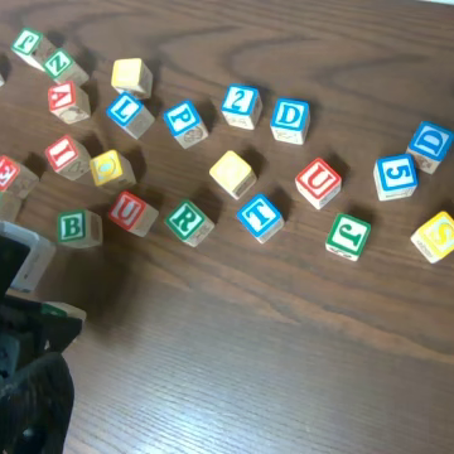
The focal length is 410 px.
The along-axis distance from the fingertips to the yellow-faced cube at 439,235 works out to 9 inches.
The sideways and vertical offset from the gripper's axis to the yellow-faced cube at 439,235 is 6 inches to the right and 3 inches down.
